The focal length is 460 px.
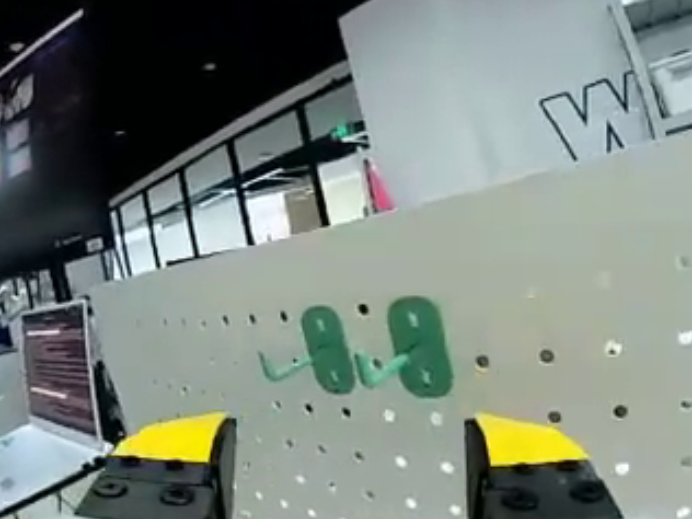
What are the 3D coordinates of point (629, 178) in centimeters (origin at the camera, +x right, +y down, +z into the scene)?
(9.0, -2.3, 12.6)

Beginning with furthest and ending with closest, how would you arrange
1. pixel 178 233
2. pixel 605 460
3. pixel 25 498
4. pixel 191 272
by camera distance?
1. pixel 178 233
2. pixel 25 498
3. pixel 191 272
4. pixel 605 460

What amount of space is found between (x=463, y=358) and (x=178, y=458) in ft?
0.41

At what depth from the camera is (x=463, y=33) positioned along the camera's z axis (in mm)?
2527

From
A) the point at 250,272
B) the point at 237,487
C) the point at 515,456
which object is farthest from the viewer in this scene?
the point at 237,487

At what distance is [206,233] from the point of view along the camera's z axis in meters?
5.02

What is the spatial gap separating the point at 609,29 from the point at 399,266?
8.574ft

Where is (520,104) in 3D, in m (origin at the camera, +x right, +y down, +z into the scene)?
(1.006, -0.870, 2.419)

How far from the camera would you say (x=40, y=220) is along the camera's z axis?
1.846 ft

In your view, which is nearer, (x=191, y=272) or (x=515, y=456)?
(x=515, y=456)

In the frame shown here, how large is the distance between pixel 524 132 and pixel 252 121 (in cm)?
270.1

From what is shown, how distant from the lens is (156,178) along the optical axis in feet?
16.87

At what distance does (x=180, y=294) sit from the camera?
0.29 metres

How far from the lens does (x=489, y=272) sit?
162mm

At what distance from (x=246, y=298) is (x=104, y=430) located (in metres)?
0.56

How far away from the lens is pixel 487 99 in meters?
2.52

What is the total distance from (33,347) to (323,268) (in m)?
0.84

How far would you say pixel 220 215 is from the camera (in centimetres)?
483.5

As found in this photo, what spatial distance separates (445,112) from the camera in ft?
8.47

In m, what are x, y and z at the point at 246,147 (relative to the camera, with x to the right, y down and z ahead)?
(-1.000, -1.108, 4.480)

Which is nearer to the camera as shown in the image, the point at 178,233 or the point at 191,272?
the point at 191,272

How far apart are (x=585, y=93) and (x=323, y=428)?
2.55 m

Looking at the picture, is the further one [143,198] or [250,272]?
[143,198]
